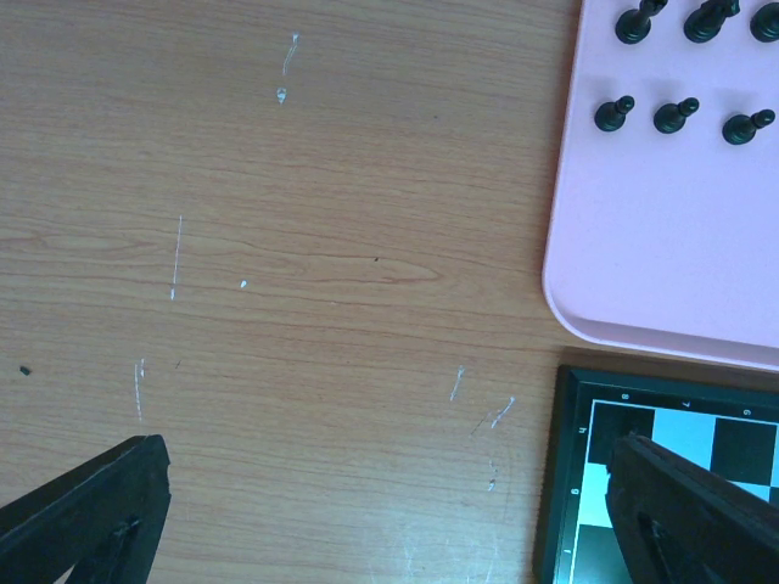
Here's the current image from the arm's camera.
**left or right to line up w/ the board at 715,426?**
right

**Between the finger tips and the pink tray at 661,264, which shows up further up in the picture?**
the pink tray at 661,264

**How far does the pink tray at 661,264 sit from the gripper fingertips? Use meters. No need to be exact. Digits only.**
0.23

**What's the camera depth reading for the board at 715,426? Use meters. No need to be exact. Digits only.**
0.24

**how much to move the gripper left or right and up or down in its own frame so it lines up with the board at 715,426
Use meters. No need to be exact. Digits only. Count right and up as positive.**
[0.17, -0.09]

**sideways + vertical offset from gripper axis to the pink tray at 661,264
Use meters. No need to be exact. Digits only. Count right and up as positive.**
[0.15, -0.02]

